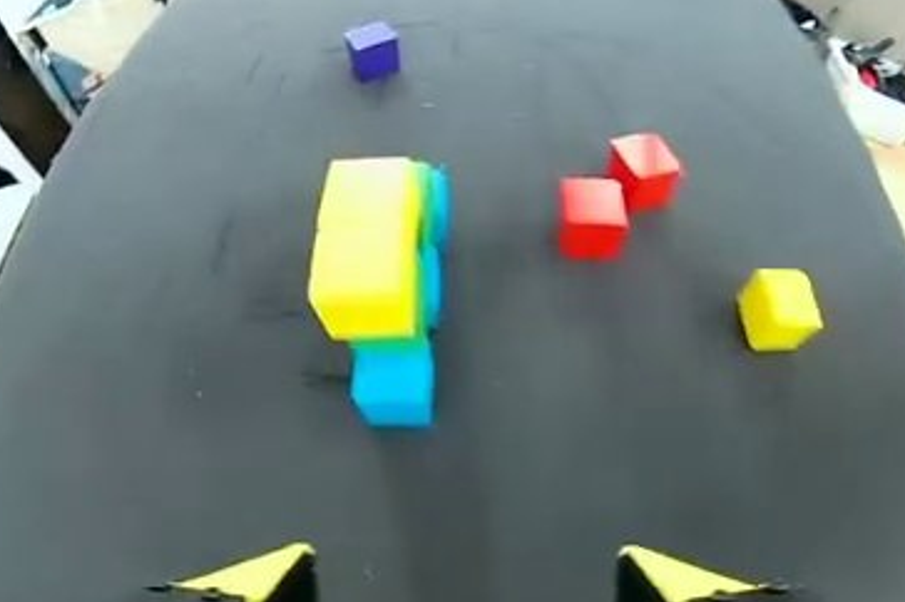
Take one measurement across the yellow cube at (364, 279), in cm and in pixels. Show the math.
Physical span: about 3.8 cm
Endpoints: (364, 225), (364, 337)
Span in pixels = 337 - 225 = 112 px
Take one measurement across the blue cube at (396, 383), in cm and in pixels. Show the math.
Physical span: about 3.4 cm
Endpoints: (351, 383), (433, 383)
Span in pixels = 433 - 351 = 82 px
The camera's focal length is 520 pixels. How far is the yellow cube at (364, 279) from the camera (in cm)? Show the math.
Depth = focal length * physical span / span in pixels = 520 * 3.8 / 112 = 17.6 cm
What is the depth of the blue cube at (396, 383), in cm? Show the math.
Depth = focal length * physical span / span in pixels = 520 * 3.4 / 82 = 21.6 cm
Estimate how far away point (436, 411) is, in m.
0.238
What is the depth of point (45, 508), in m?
0.218
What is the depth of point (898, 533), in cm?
20.1
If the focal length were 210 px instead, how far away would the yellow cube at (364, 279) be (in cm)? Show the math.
Depth = focal length * physical span / span in pixels = 210 * 3.8 / 112 = 7.1 cm
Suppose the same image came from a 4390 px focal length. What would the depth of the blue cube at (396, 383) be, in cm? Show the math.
Depth = focal length * physical span / span in pixels = 4390 * 3.4 / 82 = 182.0 cm
